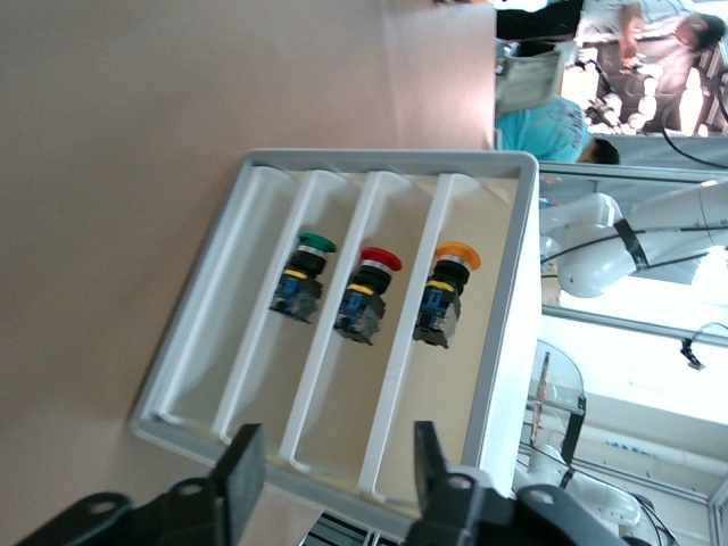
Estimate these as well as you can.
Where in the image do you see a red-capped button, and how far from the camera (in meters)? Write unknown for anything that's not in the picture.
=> (365, 294), 0.355 metres
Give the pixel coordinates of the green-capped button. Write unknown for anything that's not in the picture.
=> (302, 273)
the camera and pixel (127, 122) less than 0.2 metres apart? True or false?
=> False.
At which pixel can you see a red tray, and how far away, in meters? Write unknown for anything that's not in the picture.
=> unknown
